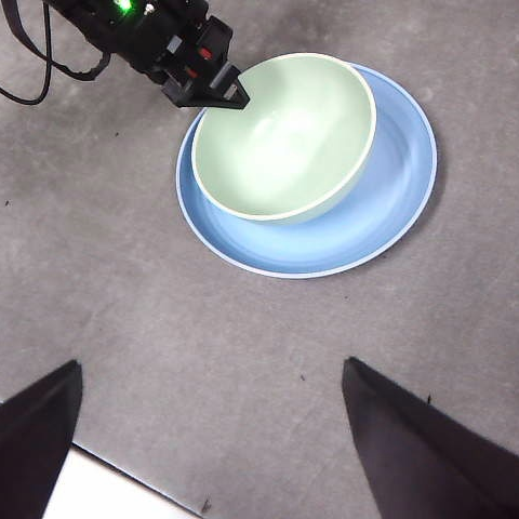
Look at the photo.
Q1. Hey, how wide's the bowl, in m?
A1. 0.137 m

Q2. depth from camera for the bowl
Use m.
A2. 0.411 m

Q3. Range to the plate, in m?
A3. 0.368 m

